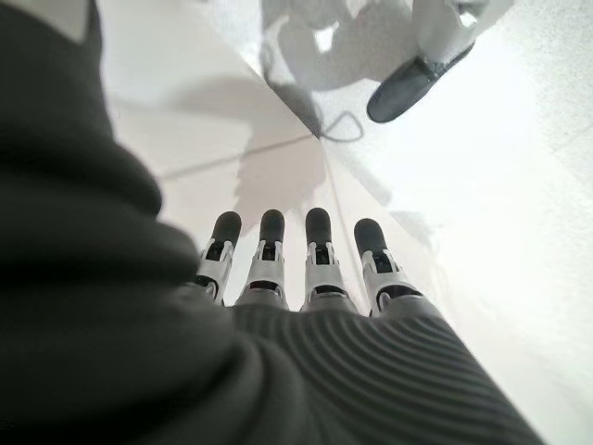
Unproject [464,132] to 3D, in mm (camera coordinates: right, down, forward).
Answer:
(335, -163, 486)

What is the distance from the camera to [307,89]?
20.85 inches

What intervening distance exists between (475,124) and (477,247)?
226 millimetres

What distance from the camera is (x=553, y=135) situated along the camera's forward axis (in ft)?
1.461

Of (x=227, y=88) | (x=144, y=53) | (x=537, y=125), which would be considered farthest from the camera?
(x=537, y=125)

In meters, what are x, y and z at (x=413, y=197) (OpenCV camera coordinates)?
(0.273, -0.055, 0.541)

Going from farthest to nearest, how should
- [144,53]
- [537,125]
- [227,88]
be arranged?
1. [537,125]
2. [227,88]
3. [144,53]

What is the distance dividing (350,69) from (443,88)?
16.1cm

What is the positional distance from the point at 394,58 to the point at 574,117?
0.295 metres

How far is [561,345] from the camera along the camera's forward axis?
51.0 centimetres

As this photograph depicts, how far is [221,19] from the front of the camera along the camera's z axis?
517 millimetres

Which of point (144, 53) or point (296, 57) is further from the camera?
point (296, 57)

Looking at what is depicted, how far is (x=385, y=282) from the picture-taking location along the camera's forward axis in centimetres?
9.3

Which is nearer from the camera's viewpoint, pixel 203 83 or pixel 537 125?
pixel 203 83

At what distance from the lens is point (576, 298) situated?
0.494 meters

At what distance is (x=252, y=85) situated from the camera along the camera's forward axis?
1.319 feet

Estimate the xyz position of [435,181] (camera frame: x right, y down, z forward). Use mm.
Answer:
(303, -83, 522)

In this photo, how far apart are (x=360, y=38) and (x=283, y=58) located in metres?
0.137

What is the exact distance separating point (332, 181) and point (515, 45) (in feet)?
1.235

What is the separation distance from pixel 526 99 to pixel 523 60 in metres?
0.060

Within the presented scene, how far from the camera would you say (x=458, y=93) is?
47.2 cm

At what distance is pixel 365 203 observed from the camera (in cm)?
41.1
